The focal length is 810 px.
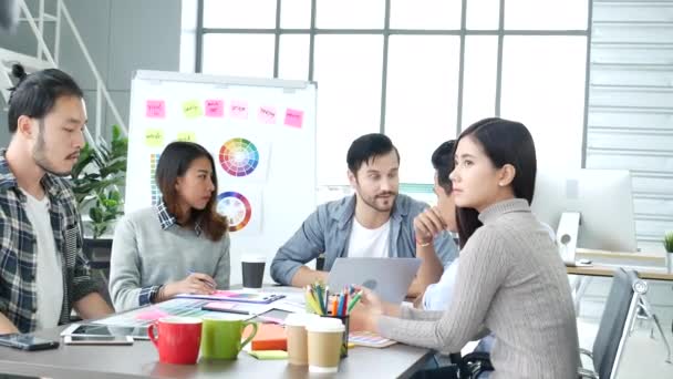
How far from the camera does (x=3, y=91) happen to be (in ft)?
18.9

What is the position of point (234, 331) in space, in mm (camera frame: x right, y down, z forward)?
(-191, 265, 1516)

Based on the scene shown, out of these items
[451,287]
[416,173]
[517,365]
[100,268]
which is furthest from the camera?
[416,173]

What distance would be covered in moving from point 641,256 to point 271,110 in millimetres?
1938

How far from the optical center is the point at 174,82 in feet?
13.4

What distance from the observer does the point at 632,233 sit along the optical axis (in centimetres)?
371

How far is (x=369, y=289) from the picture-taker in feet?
6.66

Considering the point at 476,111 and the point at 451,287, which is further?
the point at 476,111

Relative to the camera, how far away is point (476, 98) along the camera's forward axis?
23.9 ft

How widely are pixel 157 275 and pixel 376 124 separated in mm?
4973

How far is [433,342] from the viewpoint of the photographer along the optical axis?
5.63ft

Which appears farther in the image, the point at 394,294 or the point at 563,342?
the point at 394,294

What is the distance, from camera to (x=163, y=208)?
106 inches

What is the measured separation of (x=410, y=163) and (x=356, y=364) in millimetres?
5750

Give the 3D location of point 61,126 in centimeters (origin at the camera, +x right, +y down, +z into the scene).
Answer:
(-67, -15, 198)

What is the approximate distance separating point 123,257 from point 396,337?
1147mm

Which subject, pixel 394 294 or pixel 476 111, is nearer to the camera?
pixel 394 294

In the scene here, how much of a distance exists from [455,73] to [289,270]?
4739 mm

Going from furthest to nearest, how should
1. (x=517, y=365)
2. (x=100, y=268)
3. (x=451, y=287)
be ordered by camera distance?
1. (x=100, y=268)
2. (x=451, y=287)
3. (x=517, y=365)

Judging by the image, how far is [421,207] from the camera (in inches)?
119

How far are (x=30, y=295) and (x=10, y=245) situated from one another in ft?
0.46

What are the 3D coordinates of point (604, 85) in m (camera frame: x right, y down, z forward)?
(2.19, -0.84, 6.62)

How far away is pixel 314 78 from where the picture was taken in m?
7.54
